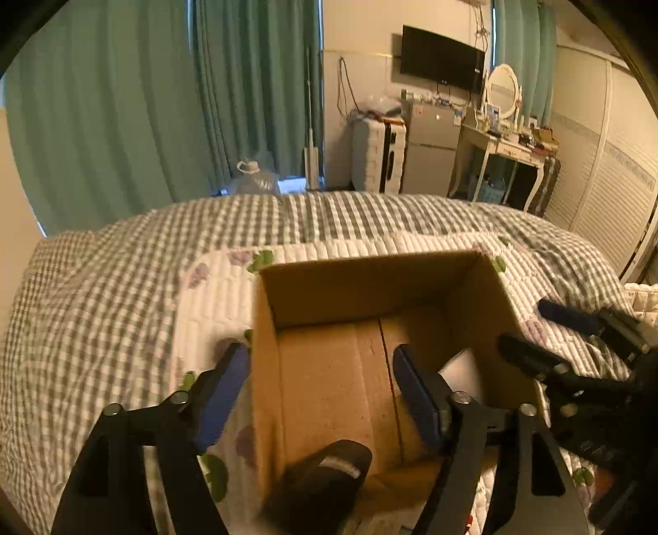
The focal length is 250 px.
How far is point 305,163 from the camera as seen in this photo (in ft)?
6.25

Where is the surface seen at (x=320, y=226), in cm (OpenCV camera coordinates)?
(0.1, -8.8, 39.2)

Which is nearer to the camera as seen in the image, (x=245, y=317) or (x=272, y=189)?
(x=245, y=317)

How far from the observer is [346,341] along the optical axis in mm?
274

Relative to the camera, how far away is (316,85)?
1448mm

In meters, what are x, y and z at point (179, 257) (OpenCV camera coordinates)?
(-0.199, -0.036, 0.320)

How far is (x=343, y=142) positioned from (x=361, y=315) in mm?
1871

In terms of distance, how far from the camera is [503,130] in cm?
130.4

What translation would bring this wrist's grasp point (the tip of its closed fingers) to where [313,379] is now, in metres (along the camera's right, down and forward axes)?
(-0.006, 0.066, 0.118)

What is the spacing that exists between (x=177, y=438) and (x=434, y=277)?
24.3 cm

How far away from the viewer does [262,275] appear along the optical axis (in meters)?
0.20

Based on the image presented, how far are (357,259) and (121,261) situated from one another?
333 mm

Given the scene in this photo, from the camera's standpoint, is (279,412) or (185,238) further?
(185,238)

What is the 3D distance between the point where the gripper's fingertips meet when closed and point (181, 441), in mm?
87

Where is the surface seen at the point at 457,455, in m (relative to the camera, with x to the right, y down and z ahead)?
(0.037, 0.046, 0.048)

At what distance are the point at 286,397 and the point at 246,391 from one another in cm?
4.1

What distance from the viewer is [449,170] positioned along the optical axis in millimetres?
1539

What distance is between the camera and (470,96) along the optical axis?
1.36m

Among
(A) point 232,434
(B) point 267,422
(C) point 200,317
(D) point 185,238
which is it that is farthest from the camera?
(D) point 185,238

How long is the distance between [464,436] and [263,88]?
210.4cm

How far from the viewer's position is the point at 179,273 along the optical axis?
29.7 centimetres

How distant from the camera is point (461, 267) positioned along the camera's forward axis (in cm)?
22.8

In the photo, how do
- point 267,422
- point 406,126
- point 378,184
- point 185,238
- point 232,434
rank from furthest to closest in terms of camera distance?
point 378,184 → point 406,126 → point 185,238 → point 232,434 → point 267,422

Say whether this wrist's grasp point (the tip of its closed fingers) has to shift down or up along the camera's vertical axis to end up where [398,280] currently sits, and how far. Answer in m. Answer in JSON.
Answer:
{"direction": "up", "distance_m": 0.036}

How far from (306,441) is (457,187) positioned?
2.27 m

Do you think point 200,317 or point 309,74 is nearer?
point 200,317

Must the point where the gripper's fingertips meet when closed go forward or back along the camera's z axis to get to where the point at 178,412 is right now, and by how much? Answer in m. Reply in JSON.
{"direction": "back", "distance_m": 0.066}
